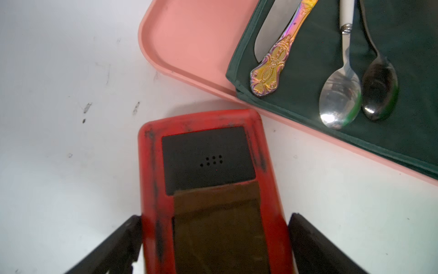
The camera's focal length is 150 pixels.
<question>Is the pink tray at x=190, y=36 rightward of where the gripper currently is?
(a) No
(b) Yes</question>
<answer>(a)</answer>
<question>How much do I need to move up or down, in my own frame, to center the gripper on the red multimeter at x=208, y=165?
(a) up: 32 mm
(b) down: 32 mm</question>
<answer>(a)</answer>
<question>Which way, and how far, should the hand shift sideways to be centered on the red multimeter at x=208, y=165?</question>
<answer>Left: 5 mm.</answer>
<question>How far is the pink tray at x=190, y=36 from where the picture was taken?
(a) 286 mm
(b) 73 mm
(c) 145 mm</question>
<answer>(c)</answer>
